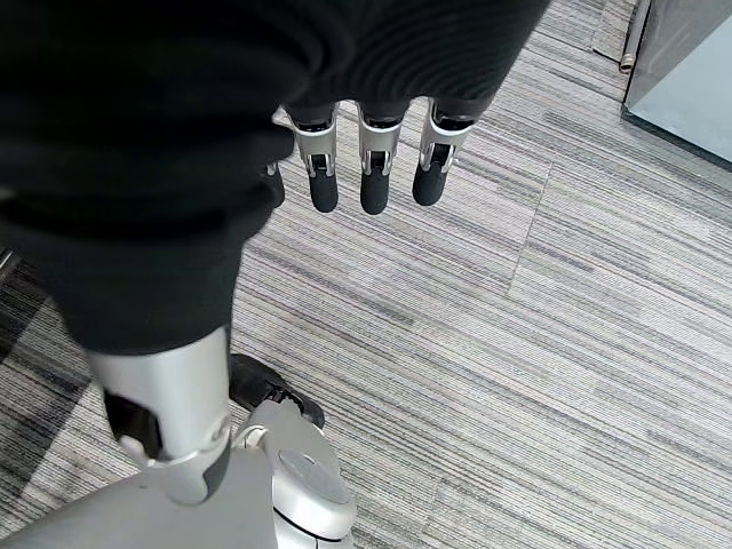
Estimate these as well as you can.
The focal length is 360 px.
Operator: With the point at 273,527 as zero, what's the depth of the point at 455,520 (centimetres)? No need to be exact. Write numbers in words.
Robot: thirty centimetres
Operator: The point at 515,276: less than 80 centimetres from camera?
Robot: yes
Operator: What's the camera's distance to the point at 522,376 (centimetres)? No need to be exact. Write numbers in words.
Robot: fifty-six centimetres
Operator: Checking: how far is the point at 462,33 from my camera right now (centimetres)? No need to be exact. Write numbers in words.
Robot: seven centimetres
